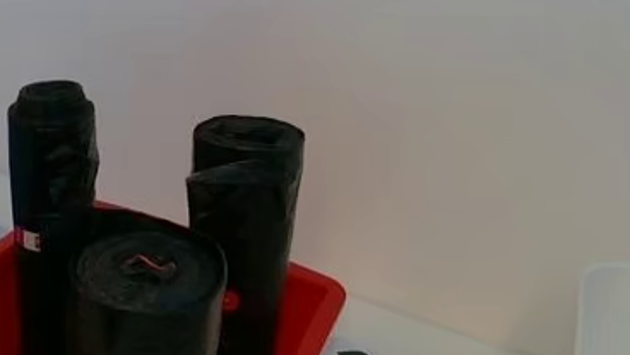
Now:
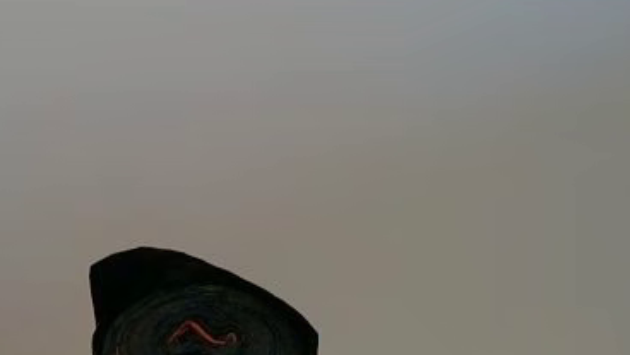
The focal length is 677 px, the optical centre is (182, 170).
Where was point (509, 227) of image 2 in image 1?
out of view
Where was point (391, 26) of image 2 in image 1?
out of view
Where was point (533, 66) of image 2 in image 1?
out of view
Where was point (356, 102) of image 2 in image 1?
out of view
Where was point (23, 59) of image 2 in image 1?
out of view
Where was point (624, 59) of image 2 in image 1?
out of view
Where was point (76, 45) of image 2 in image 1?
out of view
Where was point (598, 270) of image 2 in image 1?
out of view
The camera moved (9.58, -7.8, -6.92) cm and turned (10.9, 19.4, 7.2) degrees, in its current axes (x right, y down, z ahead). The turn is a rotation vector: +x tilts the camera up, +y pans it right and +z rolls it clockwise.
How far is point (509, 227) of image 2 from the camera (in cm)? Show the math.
Match in image 1: out of view, so can't triangulate
Depth ≈ 42.3 cm
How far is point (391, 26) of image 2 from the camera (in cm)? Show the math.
Match in image 1: out of view, so can't triangulate
Depth ≈ 40.6 cm
